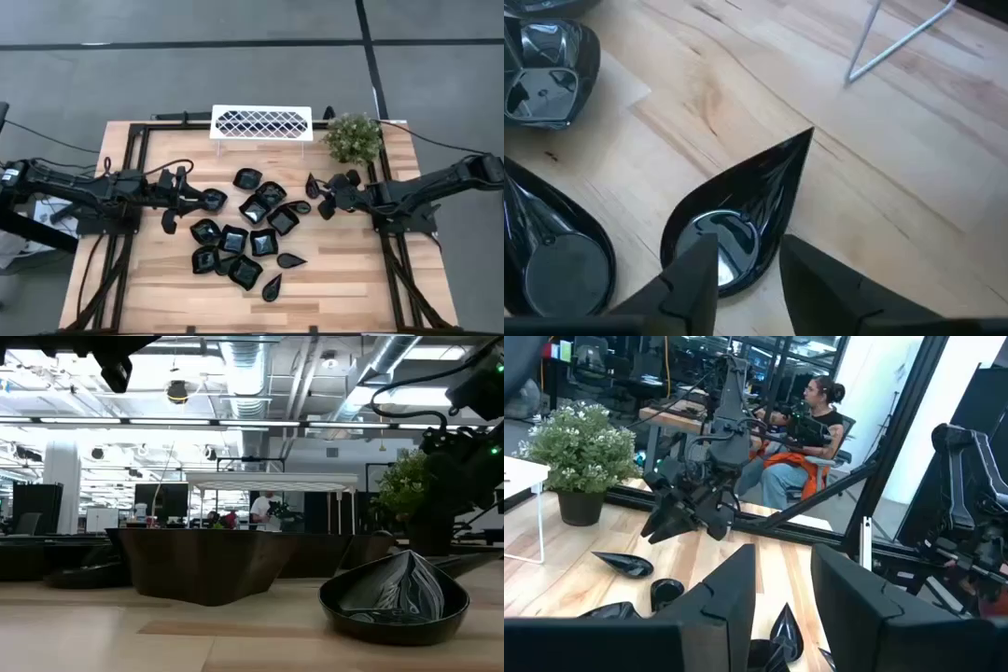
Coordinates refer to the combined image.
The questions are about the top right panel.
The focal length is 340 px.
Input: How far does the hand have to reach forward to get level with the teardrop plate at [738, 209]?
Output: About 6.1 cm.
